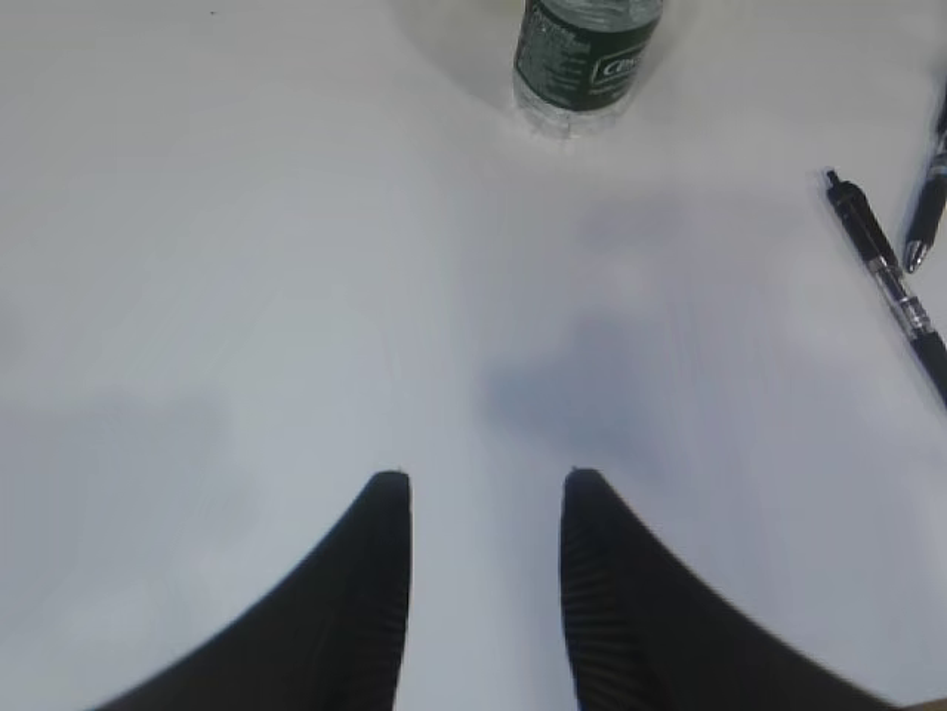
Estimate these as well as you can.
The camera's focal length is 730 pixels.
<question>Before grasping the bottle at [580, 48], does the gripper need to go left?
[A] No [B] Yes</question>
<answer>A</answer>
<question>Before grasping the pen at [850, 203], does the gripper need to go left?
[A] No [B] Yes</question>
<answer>A</answer>
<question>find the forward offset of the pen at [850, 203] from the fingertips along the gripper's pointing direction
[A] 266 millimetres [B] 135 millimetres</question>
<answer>A</answer>
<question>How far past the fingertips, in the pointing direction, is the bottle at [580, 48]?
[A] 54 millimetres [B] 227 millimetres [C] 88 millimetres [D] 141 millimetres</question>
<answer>B</answer>
